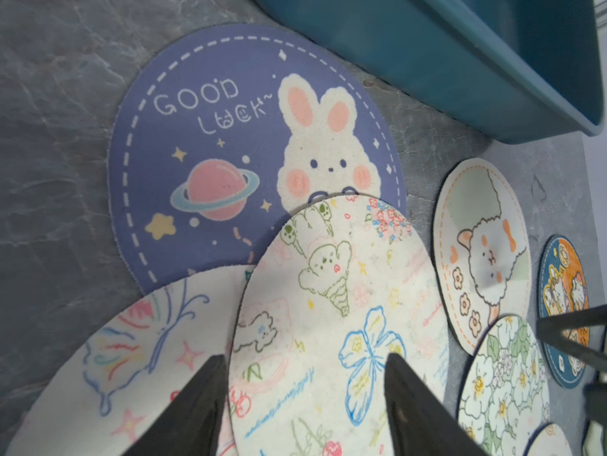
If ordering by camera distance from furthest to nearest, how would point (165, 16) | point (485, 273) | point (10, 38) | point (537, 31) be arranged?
point (537, 31)
point (485, 273)
point (165, 16)
point (10, 38)

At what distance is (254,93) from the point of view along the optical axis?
0.136 metres

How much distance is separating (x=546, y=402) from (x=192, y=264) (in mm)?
390

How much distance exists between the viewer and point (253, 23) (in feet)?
0.462

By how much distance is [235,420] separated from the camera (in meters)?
0.120

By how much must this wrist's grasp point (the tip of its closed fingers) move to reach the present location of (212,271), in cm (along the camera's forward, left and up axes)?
(2.3, 4.1, 3.0)

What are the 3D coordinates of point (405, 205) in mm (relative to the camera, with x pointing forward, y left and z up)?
(193, -76, 16)

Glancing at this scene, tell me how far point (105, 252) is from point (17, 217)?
0.028 meters

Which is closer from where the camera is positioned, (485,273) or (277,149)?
(277,149)

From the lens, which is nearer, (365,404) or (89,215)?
(89,215)

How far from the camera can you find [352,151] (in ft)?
0.553

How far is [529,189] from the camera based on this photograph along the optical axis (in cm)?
31.4

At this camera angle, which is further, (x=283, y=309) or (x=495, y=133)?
(x=495, y=133)

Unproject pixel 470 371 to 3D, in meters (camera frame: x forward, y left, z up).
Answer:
(0.216, -0.138, -0.111)

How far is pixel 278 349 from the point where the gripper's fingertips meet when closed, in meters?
0.040

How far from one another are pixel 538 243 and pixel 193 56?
401 millimetres

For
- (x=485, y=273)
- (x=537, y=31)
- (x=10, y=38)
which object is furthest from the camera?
(x=537, y=31)

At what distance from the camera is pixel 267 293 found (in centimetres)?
13.2

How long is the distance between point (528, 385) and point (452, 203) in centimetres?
20.1

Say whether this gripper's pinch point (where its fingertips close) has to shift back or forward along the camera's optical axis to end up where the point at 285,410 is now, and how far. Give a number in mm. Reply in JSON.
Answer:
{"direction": "forward", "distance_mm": 37}

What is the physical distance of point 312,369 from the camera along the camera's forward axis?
143 millimetres

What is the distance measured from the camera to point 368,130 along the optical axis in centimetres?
17.7

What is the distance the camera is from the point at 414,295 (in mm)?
192

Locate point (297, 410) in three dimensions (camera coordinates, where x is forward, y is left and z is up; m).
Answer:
(0.137, 0.003, -0.090)

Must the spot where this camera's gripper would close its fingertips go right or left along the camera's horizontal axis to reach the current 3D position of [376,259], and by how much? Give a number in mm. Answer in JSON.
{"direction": "right", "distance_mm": 51}

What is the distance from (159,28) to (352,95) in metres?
0.114

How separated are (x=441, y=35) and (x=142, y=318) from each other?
0.635ft
